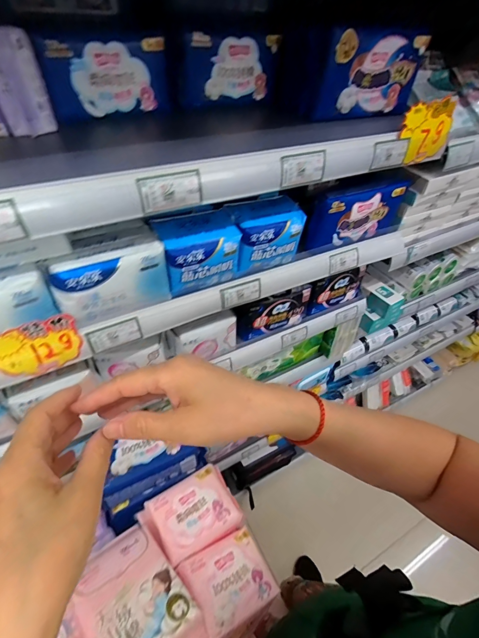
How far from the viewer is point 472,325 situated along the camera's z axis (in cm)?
172.6

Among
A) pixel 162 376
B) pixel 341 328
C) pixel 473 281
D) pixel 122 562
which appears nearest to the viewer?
pixel 162 376

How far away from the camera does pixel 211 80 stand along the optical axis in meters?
0.441

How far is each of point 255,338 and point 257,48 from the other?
1.476 feet

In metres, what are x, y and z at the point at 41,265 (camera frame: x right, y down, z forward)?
(-0.212, -0.058, 0.351)

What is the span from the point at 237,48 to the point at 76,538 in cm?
54.5

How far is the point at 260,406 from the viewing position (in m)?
0.233

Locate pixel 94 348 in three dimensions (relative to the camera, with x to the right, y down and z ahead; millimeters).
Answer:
(-186, 38, 420)

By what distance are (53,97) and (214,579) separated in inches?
23.26

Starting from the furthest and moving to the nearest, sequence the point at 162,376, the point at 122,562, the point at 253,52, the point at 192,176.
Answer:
the point at 253,52
the point at 122,562
the point at 192,176
the point at 162,376

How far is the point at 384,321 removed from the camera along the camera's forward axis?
2.617 feet

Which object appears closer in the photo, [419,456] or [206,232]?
[419,456]

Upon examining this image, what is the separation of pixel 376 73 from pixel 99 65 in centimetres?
35.4

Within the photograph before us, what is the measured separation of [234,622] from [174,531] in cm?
11.6

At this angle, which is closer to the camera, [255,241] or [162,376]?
[162,376]

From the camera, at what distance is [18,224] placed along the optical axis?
0.922 ft

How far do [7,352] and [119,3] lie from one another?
41.4cm

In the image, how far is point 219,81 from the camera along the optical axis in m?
0.448

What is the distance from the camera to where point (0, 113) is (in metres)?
0.348

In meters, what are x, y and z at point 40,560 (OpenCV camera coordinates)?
(-0.097, 0.118, 0.158)

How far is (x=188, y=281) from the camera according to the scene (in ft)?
1.404

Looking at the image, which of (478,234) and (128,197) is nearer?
(128,197)

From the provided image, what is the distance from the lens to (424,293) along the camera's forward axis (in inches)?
38.14
